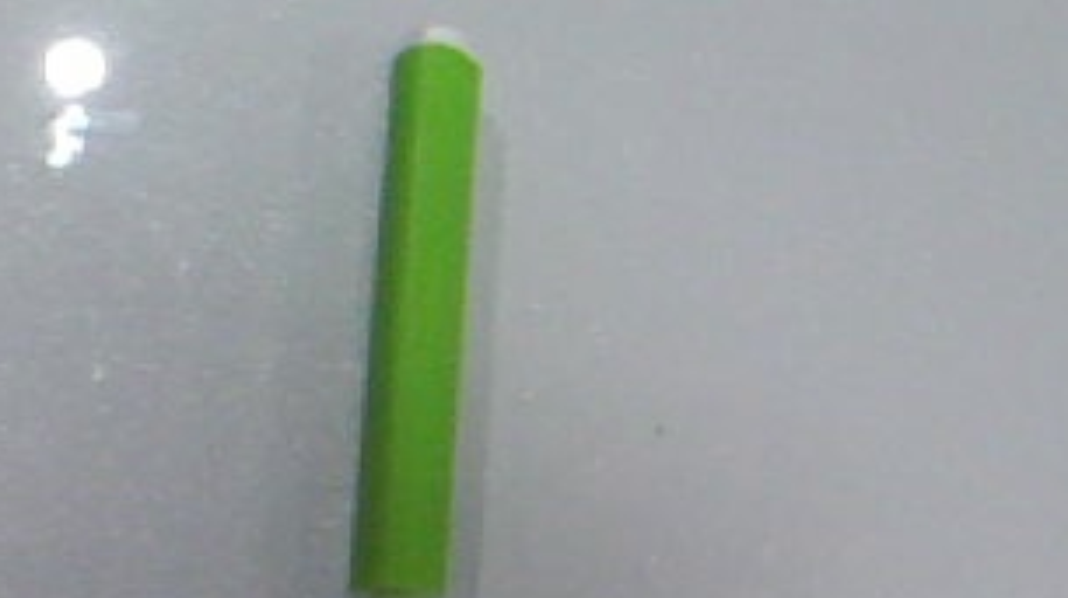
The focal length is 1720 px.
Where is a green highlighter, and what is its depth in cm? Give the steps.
Position in the image: (414, 372)
Edges: (368, 396), (459, 404)
Apparent size = sqrt((459 - 368)^2 + (404 - 396)^2) = 91 px
Real size ≈ 1.5 cm
Distance = focal length * real size / apparent size = 1720 * 1.5 / 91 = 28.4 cm
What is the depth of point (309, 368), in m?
0.291
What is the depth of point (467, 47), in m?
0.311
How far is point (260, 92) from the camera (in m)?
0.309
